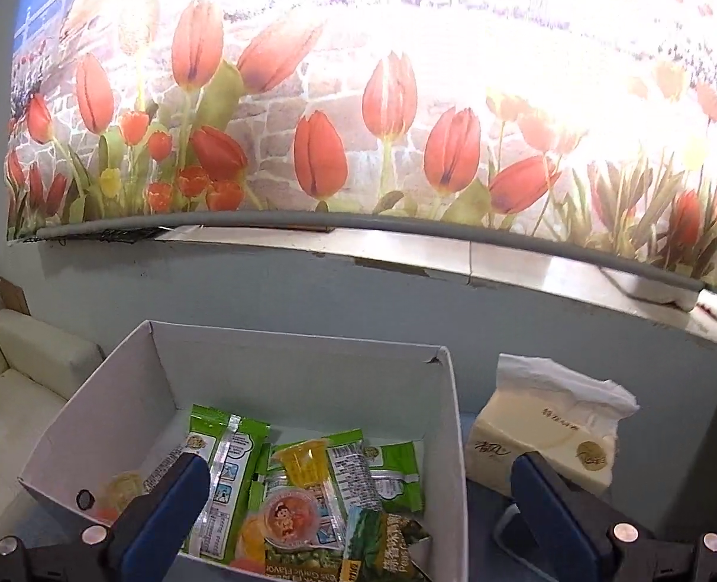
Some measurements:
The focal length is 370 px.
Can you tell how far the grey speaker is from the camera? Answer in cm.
Can't see any grey speaker
